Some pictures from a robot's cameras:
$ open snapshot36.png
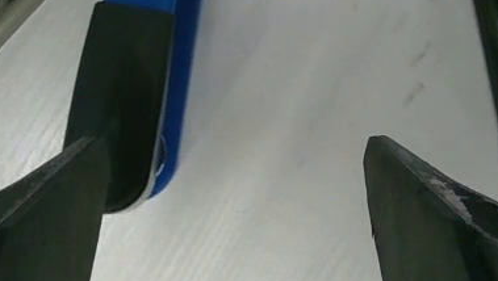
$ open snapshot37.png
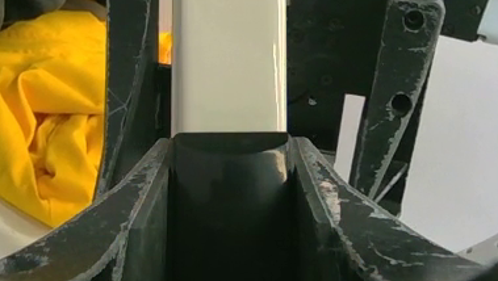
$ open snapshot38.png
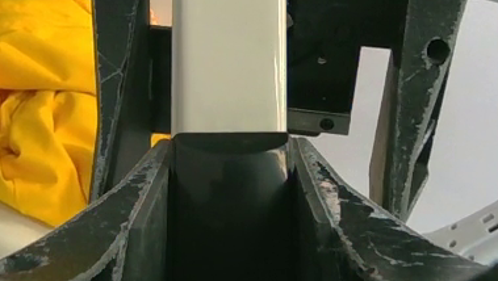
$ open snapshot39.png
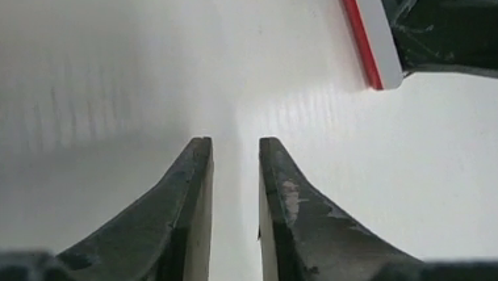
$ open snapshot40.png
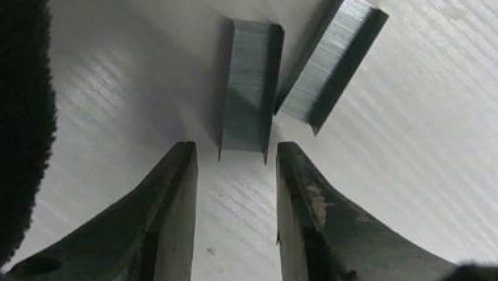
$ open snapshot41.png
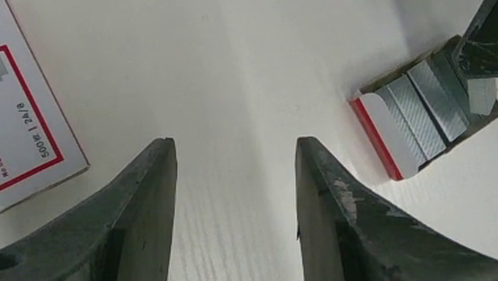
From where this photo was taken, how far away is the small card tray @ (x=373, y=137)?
around 9.3 inches
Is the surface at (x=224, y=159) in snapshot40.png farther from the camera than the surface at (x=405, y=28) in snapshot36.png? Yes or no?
no
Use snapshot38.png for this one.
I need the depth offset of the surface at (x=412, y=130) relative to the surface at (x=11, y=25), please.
around -14.0 inches
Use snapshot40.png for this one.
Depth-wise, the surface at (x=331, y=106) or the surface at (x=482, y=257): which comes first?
the surface at (x=331, y=106)
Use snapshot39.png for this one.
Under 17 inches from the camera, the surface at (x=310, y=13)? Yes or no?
yes
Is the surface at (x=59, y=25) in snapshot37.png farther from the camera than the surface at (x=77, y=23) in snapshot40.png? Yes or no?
yes
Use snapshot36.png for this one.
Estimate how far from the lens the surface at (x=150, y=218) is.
around 9.1 inches
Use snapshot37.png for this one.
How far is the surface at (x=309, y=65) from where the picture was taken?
around 9.7 inches
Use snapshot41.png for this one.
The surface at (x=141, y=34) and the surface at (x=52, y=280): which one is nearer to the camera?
the surface at (x=52, y=280)
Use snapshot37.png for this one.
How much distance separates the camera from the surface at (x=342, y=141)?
around 10.9 inches
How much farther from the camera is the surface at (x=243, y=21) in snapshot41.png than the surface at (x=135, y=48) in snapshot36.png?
2.2 inches
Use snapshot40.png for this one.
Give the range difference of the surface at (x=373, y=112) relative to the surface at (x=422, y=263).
around 3.2 inches
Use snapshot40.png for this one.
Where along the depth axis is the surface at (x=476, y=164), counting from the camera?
around 6.4 inches
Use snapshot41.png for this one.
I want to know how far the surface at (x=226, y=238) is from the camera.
around 8.3 inches
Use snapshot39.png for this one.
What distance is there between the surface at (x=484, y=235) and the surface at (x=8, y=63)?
around 8.0 inches
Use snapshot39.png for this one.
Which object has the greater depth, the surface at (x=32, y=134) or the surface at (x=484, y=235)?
the surface at (x=484, y=235)
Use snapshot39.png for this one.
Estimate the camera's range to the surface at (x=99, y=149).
around 6.2 inches
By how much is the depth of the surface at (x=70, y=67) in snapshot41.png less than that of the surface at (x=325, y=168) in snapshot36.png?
1.3 inches
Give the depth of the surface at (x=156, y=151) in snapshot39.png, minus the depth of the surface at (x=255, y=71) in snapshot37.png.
1.6 inches
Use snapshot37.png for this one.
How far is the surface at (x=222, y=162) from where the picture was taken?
around 4.7 inches
